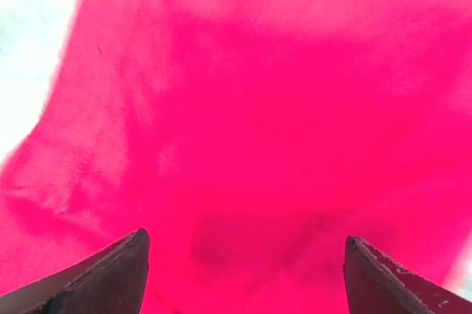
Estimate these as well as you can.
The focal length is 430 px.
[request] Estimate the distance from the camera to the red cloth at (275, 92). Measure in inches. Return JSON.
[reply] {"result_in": 7.9}
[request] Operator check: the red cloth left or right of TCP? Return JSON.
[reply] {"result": "right"}
